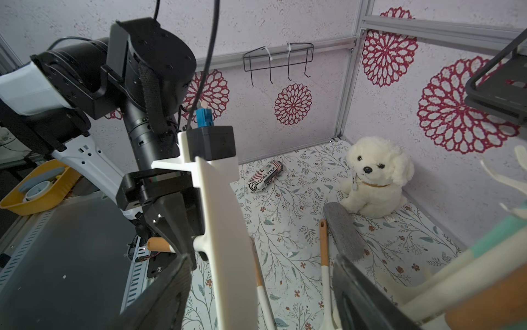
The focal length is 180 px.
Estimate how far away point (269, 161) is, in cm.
78.1
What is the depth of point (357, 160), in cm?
49.0
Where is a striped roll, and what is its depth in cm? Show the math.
Position in the image: (265, 174)
Opposite edges: (250, 189), (280, 161)
Size in pixels = √((280 - 250)² + (189 - 161)²) = 41 px
Physical size ≈ 16.0 cm
Distance = focal length × physical size / size in pixels = 180 × 16.0 / 41 = 70.2 cm
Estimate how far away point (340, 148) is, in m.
0.808
